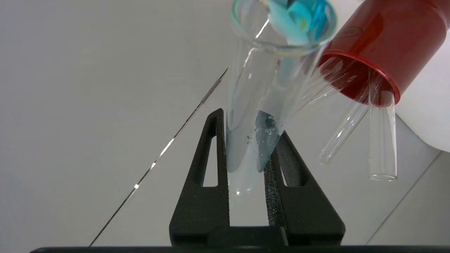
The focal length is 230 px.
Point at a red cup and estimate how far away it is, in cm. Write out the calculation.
Pixel: (389, 37)
Edges: (353, 14), (423, 67)
Size in pixels = √((423 - 353)² + (67 - 14)²) = 88 px
Actual size ≈ 7.5 cm
Depth = focal length × actual size / size in pixels = 230 × 7.5 / 88 = 19.6 cm
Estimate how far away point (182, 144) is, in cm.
34.8
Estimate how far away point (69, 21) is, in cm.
28.8
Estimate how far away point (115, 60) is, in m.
0.31
